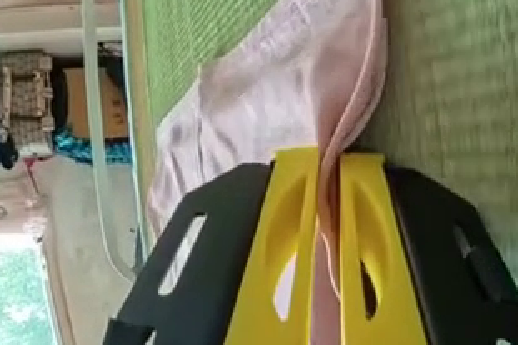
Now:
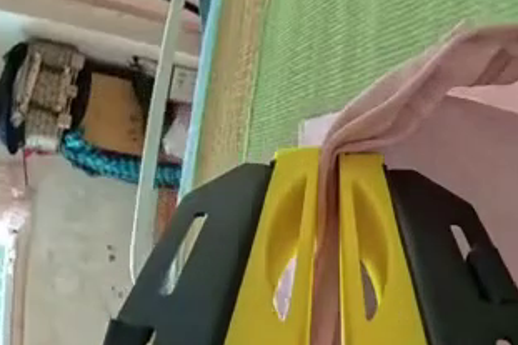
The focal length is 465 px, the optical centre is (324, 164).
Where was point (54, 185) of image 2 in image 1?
[65, 185]
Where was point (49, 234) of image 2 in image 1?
[72, 233]
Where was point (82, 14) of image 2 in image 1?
[34, 17]
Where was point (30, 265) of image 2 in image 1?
[62, 267]
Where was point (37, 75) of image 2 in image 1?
[11, 88]
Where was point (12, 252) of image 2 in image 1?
[43, 259]
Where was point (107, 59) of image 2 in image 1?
[73, 52]
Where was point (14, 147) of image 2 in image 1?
[8, 162]
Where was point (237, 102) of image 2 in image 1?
[142, 74]
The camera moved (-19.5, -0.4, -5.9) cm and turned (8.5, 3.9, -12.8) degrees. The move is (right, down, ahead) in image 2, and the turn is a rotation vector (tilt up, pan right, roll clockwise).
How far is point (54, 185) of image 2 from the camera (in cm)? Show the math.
Match in image 1: (65, 185)
Lens distortion: too large to triangulate
Estimated depth ≈ 278.3 cm
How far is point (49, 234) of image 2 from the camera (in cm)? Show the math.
Match in image 1: (72, 233)
Lens distortion: too large to triangulate
Estimated depth ≈ 276.2 cm
